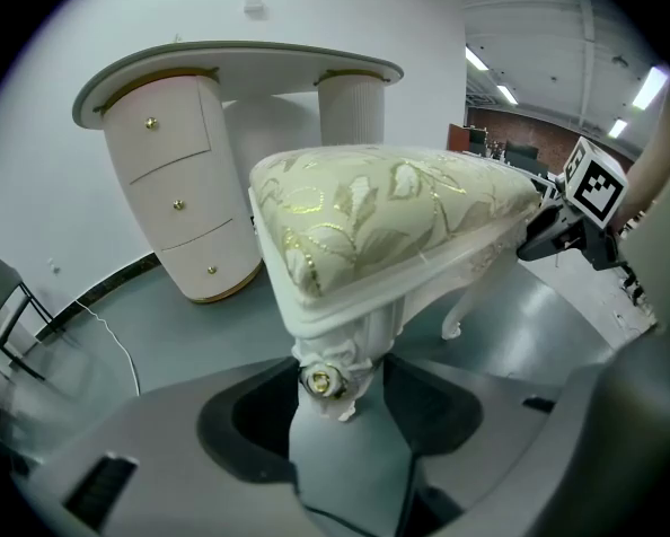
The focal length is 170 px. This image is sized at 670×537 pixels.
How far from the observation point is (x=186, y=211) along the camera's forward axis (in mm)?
385

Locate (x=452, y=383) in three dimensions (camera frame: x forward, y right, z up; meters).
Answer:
(0.049, 0.045, -0.044)

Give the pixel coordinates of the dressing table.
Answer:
(238, 77)

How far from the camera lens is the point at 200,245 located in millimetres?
454

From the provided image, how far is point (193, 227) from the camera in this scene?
0.42 metres

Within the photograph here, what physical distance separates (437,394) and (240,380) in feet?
0.25

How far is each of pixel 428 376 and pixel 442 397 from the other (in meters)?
0.01

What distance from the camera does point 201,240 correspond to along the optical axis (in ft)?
1.48

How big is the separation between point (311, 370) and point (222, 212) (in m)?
0.58

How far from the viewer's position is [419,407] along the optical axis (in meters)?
0.06

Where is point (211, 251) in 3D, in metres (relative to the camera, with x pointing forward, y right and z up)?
(0.487, -0.401, 0.060)

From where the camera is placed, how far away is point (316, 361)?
0.08 metres

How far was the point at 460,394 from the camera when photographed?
0.04 metres

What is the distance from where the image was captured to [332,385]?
7.2 centimetres
